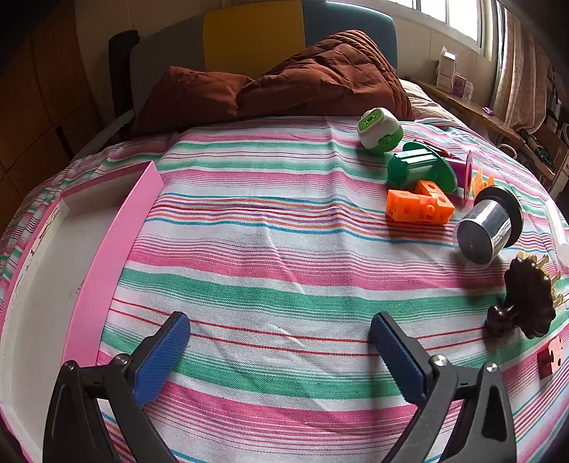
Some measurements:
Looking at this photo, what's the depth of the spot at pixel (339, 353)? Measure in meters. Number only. 0.099
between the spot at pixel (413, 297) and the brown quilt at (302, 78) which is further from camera brown quilt at (302, 78)
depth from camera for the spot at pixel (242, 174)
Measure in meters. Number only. 0.194
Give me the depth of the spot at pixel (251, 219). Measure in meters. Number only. 0.157
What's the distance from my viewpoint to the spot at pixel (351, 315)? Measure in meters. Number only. 0.111
